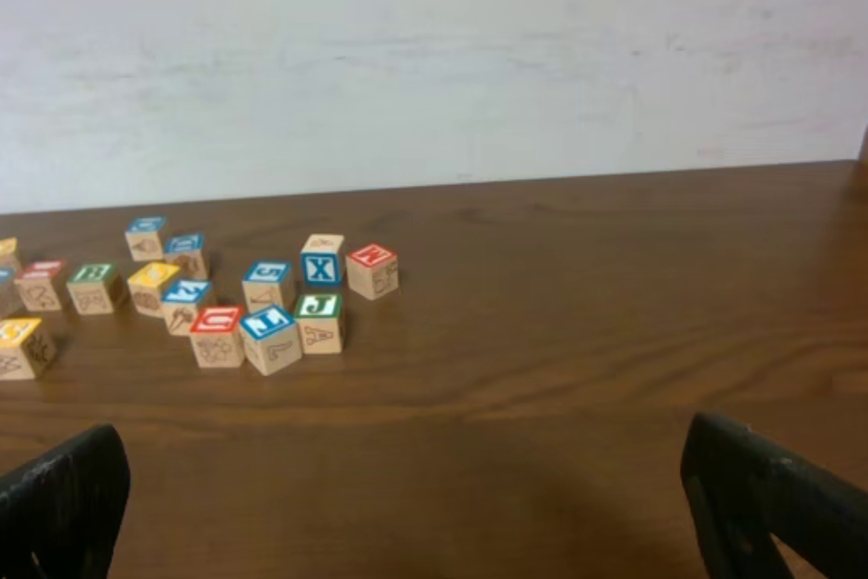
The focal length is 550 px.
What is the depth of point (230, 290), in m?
0.457
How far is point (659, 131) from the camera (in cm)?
59.8
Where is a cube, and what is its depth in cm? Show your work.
Pixel: (217, 341)
Endpoints: (217, 307), (217, 366)
Size in the image = 366 - 307 = 59 px
Actual size ~ 4.0 cm
Distance from the camera = focal length * actual size / size in the image = 550 * 4.0 / 59 = 37.3 cm
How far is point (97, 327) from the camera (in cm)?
42.5
